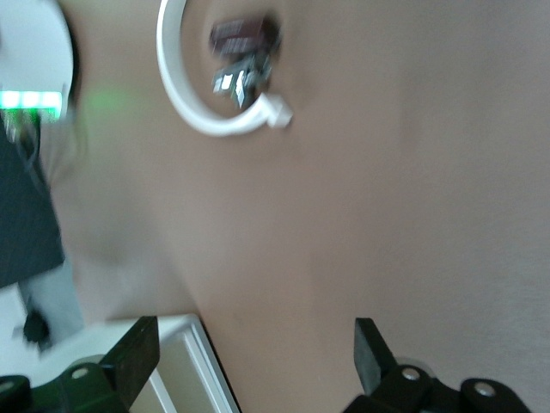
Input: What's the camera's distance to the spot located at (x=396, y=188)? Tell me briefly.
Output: Looks like 0.267 metres.
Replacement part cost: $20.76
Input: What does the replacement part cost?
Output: The replacement part costs $20.76.
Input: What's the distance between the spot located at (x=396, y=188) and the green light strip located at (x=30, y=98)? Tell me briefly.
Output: About 0.512 metres.
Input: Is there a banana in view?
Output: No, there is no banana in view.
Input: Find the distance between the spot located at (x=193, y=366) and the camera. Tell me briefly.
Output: The camera is 0.490 metres from the spot located at (x=193, y=366).
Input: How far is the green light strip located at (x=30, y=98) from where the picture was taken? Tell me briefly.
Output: Roughly 0.470 metres.
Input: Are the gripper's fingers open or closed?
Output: The gripper's fingers are open.
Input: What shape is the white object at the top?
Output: It is curved, like part of a ring.
